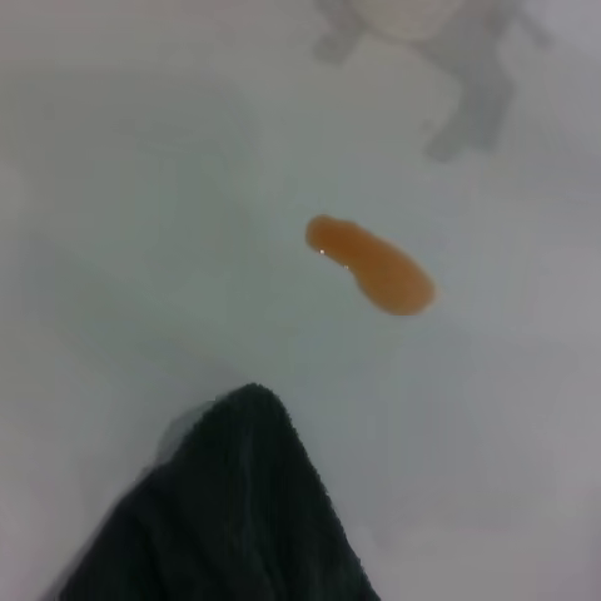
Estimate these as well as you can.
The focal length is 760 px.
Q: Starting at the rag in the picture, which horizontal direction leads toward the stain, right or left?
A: right
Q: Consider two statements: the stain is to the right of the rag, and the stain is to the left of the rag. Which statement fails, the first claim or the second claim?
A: the second claim
